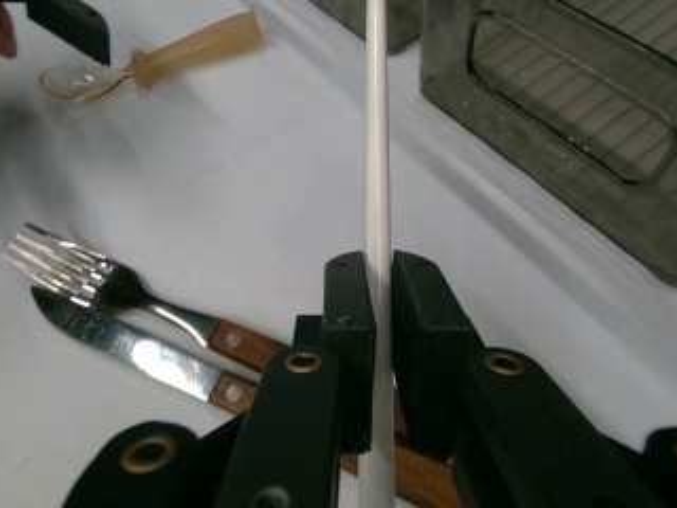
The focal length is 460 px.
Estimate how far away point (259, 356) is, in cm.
17.1
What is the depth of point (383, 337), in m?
0.084
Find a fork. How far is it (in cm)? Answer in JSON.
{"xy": [64, 265], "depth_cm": 21.5}
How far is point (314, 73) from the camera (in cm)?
25.4
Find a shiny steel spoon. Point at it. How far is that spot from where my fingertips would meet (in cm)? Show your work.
Where the fingertips would meet: at (366, 281), depth: about 11.2 cm
Shiny steel spoon: at (229, 37), depth: about 25.8 cm
Ahead = object depth - fingertip depth = 25.8 - 11.2 = 14.6 cm
Right of the fingertips: about -6.5 cm
Down from the fingertips: about -12.9 cm
Straight-line distance = sqrt(ahead^2 + right^2 + down^2) = sqrt(14.6^2 + (-6.5)^2 + (-12.9)^2) = 20.5 cm
